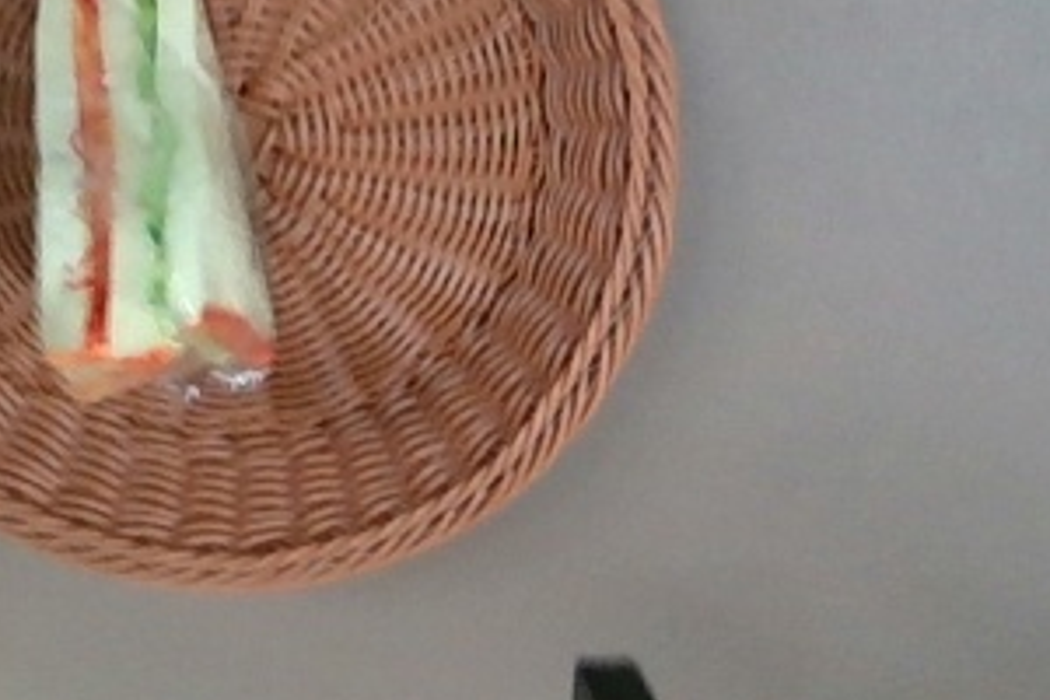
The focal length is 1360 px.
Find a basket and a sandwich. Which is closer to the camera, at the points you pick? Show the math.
Basket: pixel (435, 414), depth ≈ 46.8 cm
Sandwich: pixel (145, 162), depth ≈ 40.2 cm
Compare the depths: 40.2 < 46.8
Answer: sandwich
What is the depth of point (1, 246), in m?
0.471
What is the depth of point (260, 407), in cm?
47.9
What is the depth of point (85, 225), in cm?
39.4
